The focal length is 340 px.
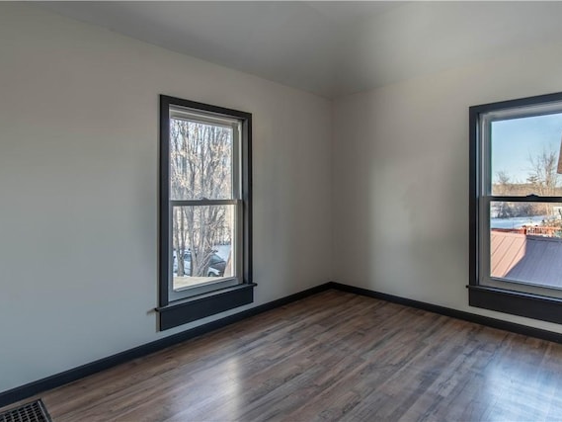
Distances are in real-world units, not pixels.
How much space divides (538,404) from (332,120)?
3.48m

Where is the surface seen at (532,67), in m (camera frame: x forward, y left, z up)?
(2.85, -2.16, 1.23)

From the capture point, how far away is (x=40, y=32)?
7.20ft

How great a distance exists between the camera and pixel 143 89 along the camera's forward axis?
265cm

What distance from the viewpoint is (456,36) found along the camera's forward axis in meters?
2.85

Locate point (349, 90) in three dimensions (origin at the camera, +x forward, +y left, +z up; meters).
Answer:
(4.06, -0.82, 1.45)

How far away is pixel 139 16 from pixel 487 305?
3765 mm

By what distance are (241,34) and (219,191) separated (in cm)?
138

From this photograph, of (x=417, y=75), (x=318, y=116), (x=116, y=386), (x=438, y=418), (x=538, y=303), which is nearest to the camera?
(x=438, y=418)

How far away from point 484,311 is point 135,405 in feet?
9.92

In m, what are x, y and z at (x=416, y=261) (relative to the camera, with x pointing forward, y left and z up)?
(3.65, -1.47, -0.55)

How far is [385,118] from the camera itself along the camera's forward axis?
3848 mm

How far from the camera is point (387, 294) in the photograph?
3895 millimetres

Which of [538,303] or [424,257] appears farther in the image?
[424,257]

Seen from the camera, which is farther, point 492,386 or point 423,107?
point 423,107

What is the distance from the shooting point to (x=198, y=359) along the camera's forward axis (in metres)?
2.60

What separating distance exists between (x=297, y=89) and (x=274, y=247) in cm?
185

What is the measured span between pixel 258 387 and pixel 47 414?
48.0 inches

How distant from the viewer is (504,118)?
3097 millimetres

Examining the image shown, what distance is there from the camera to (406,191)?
369cm

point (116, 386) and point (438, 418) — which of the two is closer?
point (438, 418)

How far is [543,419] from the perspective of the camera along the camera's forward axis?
1.85 meters

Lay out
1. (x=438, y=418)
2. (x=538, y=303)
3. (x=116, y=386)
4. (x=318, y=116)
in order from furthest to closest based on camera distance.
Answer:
(x=318, y=116) > (x=538, y=303) > (x=116, y=386) > (x=438, y=418)
